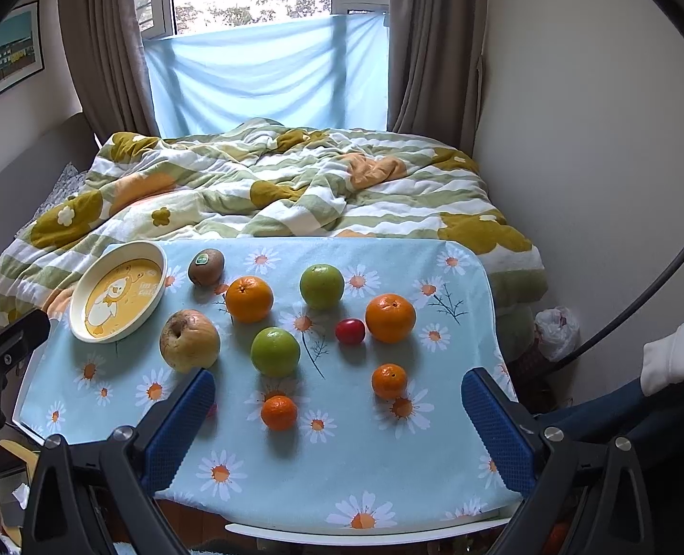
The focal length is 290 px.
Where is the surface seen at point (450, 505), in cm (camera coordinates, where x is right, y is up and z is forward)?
(10.7, -21.9, 20.5)

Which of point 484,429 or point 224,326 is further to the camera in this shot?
point 224,326

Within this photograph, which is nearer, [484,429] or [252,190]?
[484,429]

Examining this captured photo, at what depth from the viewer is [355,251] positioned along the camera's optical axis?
1.463 feet

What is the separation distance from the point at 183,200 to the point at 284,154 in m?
0.483

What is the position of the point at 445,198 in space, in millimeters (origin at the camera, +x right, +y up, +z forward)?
(321, 247, 846)

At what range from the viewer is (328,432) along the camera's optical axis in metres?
0.268

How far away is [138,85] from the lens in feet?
3.235

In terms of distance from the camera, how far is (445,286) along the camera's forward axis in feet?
1.315

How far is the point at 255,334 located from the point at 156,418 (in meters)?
0.279

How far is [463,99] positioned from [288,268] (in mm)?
1334

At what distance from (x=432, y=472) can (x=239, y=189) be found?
0.854 m

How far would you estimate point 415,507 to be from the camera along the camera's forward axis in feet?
0.683

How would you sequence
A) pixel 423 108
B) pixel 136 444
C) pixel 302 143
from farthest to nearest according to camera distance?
pixel 423 108 > pixel 302 143 > pixel 136 444

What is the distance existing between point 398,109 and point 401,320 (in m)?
1.345

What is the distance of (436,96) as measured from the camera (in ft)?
3.902

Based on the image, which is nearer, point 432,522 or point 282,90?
point 432,522

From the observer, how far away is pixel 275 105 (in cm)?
136.4

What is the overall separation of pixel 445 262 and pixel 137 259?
516 mm

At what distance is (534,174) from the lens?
2.589 ft

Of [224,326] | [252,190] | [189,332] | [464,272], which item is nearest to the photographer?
[189,332]

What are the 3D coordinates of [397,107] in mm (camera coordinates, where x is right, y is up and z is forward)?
(284, 861, 1283)

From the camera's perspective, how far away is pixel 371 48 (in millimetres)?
1149
